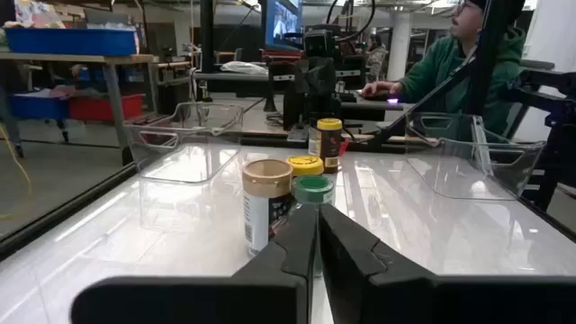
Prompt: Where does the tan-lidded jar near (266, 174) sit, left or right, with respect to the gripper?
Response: Left.

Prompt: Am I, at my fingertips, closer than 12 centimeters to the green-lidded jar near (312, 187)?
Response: No.

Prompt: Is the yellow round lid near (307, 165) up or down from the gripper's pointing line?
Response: Down.

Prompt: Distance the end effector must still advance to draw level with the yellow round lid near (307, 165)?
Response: 21.5 centimeters.

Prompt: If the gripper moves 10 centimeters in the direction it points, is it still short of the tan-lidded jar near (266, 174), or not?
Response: Yes.

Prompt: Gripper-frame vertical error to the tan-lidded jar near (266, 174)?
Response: 6.3 centimeters down.

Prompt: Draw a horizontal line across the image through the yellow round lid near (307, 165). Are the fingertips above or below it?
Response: Below.

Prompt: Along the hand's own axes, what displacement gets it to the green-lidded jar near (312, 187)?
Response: 0.9 centimeters to the right, 5.1 centimeters down, 13.9 centimeters forward.

